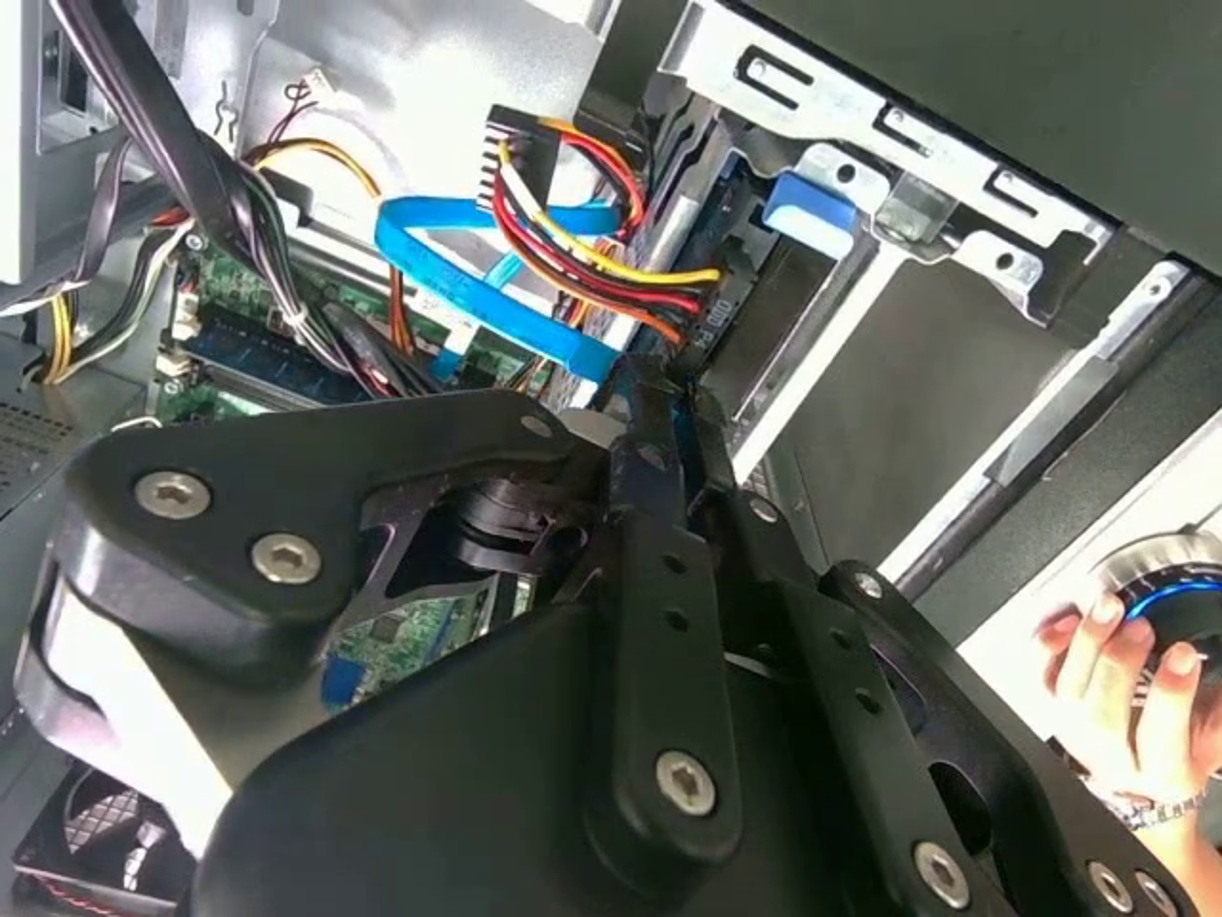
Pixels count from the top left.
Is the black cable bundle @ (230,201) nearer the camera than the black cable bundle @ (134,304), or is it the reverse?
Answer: black cable bundle @ (230,201)
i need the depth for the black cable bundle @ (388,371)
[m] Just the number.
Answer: 0.255
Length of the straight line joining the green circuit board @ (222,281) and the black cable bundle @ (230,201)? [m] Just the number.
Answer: 0.107
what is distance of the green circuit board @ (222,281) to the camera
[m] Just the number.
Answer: 0.302
